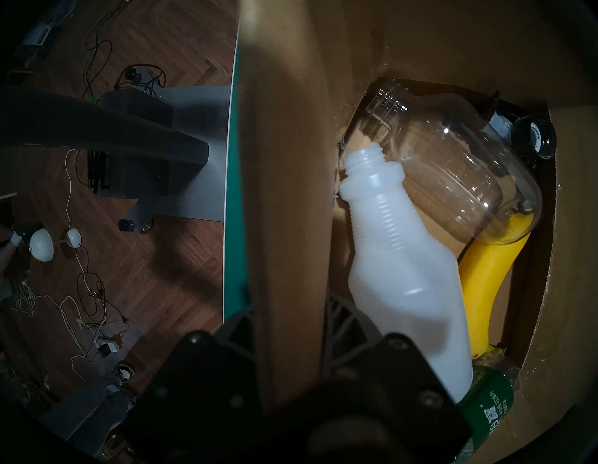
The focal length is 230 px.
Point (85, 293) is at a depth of 122 cm.
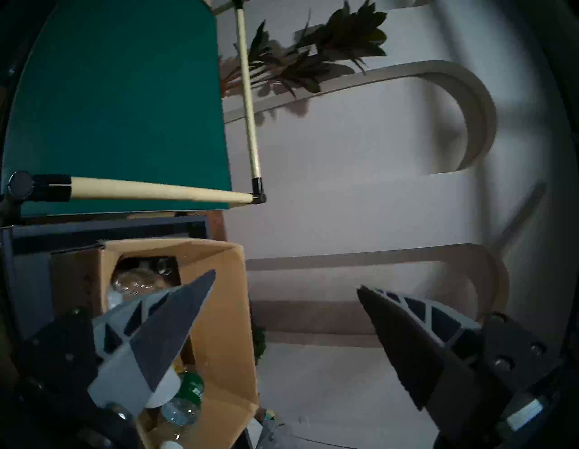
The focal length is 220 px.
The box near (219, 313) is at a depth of 37 cm.
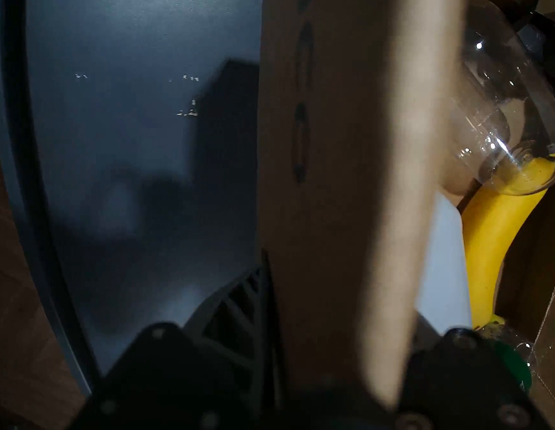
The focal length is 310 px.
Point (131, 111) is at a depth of 28 cm.
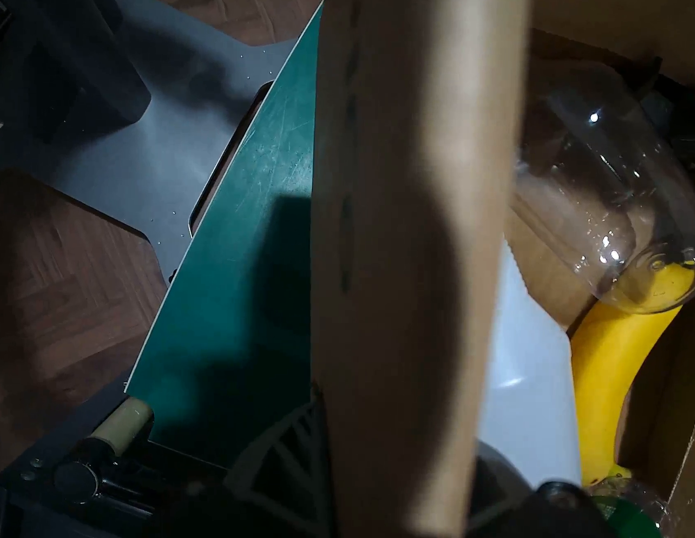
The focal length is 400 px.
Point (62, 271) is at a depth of 102 cm.
